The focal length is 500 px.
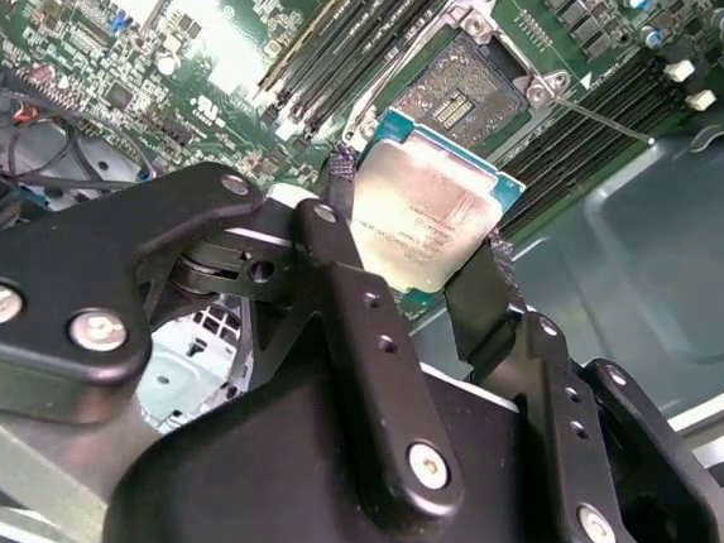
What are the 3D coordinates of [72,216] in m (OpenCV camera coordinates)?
(-0.043, -0.008, 0.076)

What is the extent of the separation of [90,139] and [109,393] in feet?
0.908

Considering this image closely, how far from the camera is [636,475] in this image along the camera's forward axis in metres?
0.096

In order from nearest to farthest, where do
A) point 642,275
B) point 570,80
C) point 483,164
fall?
point 483,164 < point 642,275 < point 570,80

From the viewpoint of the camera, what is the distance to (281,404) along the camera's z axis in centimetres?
6.8

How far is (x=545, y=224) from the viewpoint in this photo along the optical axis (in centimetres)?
29.1

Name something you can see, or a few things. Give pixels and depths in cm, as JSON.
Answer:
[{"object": "cpu", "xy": [431, 212], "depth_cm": 14.1}, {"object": "thin lever", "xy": [603, 120], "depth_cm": 25.1}]

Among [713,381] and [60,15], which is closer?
[713,381]

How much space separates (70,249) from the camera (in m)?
0.070

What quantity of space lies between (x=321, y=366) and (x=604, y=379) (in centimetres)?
6.8

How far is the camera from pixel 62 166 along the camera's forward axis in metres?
0.278

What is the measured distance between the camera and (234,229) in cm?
10.0

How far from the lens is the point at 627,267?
231mm

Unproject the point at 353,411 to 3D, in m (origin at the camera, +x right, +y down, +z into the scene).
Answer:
(-0.001, 0.019, 0.069)

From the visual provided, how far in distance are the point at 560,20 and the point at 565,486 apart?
223 mm

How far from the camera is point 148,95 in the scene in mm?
259

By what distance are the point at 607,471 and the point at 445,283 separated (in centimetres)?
8.4

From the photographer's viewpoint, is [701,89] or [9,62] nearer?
[701,89]
